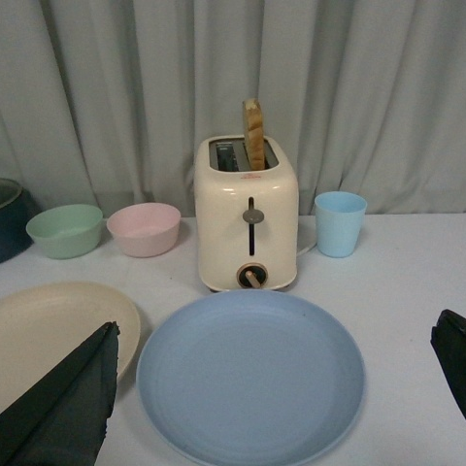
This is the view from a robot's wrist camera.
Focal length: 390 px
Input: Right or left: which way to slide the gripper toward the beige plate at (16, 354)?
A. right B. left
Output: B
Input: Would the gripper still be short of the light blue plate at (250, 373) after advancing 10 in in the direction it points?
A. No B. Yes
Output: A
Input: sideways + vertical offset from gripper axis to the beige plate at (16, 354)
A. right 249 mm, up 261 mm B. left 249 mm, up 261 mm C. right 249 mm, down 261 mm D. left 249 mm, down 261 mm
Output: D
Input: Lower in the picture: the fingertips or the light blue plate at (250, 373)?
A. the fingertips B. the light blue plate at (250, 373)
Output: B
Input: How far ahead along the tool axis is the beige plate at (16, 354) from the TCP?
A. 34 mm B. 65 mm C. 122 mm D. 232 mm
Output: D
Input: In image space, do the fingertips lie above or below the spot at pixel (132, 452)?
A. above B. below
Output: A
